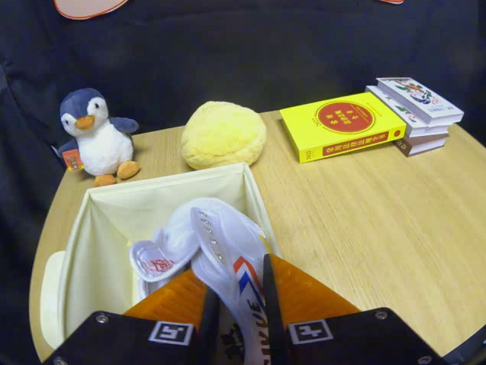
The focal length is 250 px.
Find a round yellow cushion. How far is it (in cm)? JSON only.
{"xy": [223, 134], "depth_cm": 42.5}
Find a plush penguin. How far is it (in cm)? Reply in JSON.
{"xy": [98, 135], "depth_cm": 43.2}
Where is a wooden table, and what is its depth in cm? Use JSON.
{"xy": [392, 232], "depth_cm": 34.3}
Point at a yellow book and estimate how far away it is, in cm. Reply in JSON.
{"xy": [340, 126], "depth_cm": 51.3}
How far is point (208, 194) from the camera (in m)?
0.28
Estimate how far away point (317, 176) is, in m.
0.47
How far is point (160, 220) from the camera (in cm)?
29.5
